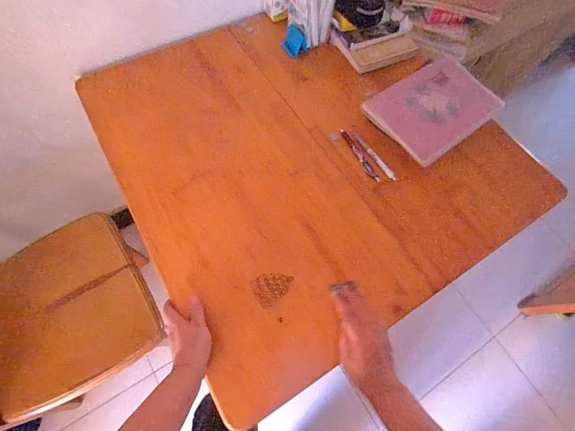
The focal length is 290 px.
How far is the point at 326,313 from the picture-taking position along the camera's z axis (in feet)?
1.580

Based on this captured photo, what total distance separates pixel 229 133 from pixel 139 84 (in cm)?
23.5

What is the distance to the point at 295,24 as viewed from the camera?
707 millimetres

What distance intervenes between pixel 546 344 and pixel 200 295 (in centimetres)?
137.8

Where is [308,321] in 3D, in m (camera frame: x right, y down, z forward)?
(0.034, 0.174, 0.479)

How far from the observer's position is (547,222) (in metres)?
1.258

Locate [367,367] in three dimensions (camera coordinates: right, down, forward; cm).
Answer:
(11.3, 21.6, 41.5)

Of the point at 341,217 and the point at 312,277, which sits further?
the point at 341,217

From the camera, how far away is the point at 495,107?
2.039 ft

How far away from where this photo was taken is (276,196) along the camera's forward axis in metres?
0.583

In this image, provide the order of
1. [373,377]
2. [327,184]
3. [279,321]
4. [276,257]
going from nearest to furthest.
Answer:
[373,377], [279,321], [276,257], [327,184]

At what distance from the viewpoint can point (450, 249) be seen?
0.531 meters

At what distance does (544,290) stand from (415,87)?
108.3cm

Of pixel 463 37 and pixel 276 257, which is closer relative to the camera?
pixel 276 257

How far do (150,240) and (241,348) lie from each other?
0.804 feet

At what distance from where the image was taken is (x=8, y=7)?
1.680 feet

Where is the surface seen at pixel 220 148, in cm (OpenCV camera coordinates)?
(-14.3, -14.3, 62.2)

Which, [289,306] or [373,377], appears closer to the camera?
[373,377]

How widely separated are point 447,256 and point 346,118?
0.350m

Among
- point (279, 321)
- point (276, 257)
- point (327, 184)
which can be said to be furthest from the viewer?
point (327, 184)

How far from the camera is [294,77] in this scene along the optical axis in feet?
2.325

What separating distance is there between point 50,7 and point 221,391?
0.771 m

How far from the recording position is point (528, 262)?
1260mm
